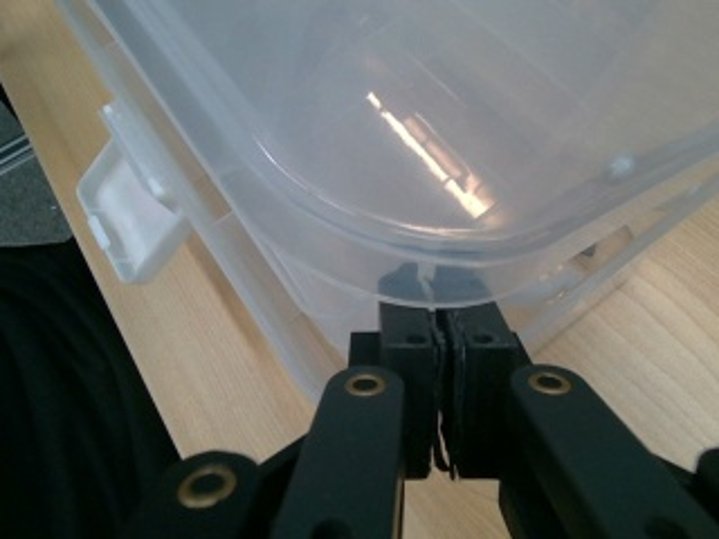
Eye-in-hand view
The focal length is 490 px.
Checking: how far is the spot at <659, 281> from my camera right now in inches? Just the number. Answer: 9.6
Checking: how far is the spot at <695, 304> from my camera right now in inches? Just the number. Answer: 9.3
Checking: how far is the spot at <412, 405> from my camera right now in inches? Just the number. Answer: 3.1
Checking: how far is the spot at <690, 322> from my camera right now in inches? Just the number. Answer: 9.2
Checking: how far is the spot at <160, 311> from my camera right now in inches? Just the number. Answer: 11.3
Checking: how far is the spot at <486, 346> from my camera right now in inches? Just the number. Answer: 3.0
